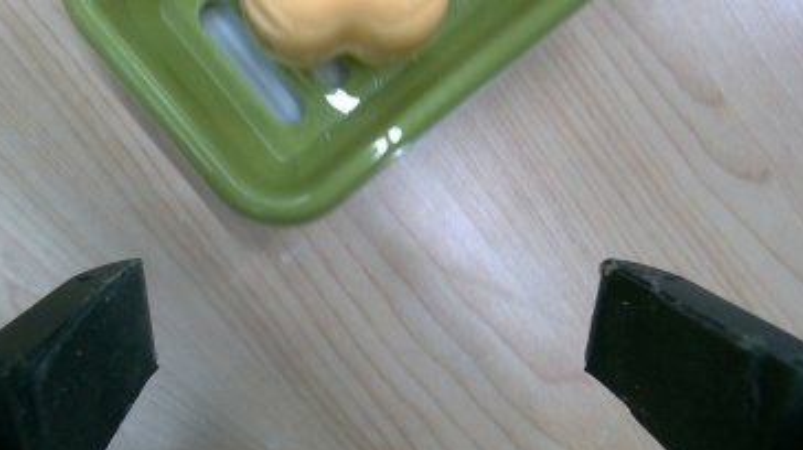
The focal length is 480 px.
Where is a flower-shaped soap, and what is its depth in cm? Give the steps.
Position in the image: (309, 29)
Opposite edges: (254, 33), (433, 33)
Apparent size = 433 - 254 = 179 px
Real size ≈ 4.6 cm
Distance from the camera = focal length * real size / apparent size = 480 * 4.6 / 179 = 12.3 cm
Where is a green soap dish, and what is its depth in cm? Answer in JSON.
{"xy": [283, 166], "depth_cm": 14.7}
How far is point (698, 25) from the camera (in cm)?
16.2
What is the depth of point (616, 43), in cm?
16.1
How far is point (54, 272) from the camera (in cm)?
15.4
